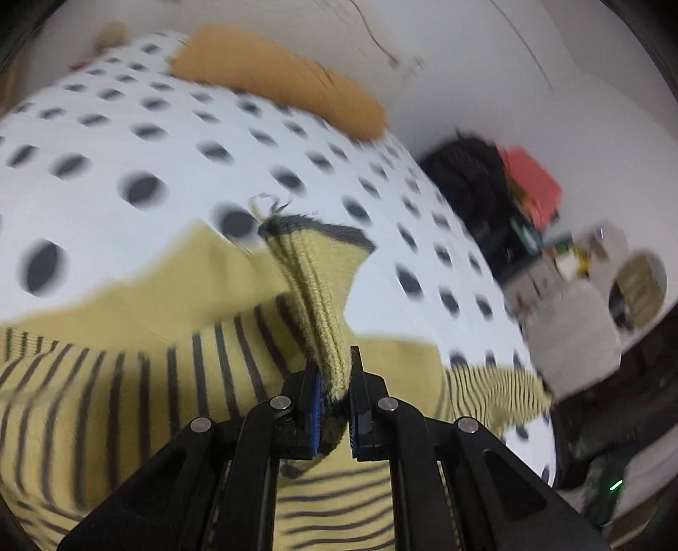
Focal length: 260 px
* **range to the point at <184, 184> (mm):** 298
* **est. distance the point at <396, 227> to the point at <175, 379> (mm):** 502
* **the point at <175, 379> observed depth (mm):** 166
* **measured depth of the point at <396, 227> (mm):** 550
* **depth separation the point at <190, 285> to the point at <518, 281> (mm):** 1066
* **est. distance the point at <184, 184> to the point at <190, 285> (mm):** 171
